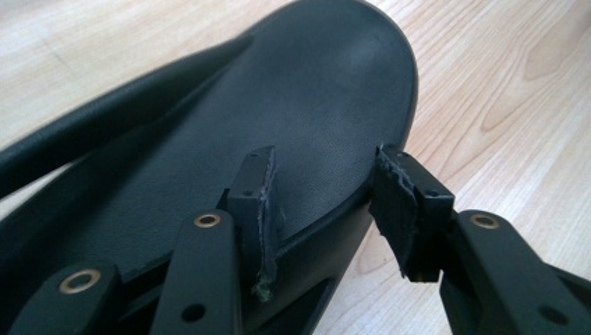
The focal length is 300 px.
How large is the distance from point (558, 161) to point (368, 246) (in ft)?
0.473

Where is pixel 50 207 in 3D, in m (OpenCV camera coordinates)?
(-0.083, 0.013, 0.102)

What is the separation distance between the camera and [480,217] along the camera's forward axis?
2.73 inches

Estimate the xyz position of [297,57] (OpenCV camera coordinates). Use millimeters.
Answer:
(1, -49, 135)

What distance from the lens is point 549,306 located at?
47 millimetres

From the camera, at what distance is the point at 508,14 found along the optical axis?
0.216 metres

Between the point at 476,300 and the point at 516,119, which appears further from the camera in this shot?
the point at 516,119

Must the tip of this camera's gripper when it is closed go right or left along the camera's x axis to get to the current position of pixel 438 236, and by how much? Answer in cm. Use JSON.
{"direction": "right", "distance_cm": 2.5}

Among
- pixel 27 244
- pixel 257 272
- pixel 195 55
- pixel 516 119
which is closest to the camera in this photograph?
pixel 257 272

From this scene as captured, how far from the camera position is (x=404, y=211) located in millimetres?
79

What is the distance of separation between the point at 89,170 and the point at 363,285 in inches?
4.84

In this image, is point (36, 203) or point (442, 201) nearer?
point (442, 201)

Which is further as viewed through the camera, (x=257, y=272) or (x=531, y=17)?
(x=531, y=17)

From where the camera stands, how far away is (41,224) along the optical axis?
99mm

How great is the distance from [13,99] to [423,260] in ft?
0.561

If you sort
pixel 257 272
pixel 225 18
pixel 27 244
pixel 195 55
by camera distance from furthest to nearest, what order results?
pixel 225 18 > pixel 195 55 > pixel 27 244 > pixel 257 272

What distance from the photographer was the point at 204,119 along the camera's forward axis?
12.5cm

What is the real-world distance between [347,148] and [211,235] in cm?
6.7

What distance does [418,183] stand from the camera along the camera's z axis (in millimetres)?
76

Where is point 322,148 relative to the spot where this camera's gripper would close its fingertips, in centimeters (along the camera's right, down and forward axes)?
(0.1, -1.5, 0.2)

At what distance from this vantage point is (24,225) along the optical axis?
0.098 m

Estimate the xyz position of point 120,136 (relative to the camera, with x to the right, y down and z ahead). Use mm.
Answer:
(-66, -12, 114)

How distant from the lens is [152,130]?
0.393ft

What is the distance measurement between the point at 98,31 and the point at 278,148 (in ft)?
0.364

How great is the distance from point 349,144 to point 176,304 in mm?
85

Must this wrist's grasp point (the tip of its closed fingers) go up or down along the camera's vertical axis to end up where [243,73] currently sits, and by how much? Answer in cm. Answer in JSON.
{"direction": "up", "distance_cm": 5.0}

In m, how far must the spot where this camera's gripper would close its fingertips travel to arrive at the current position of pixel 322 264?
0.027
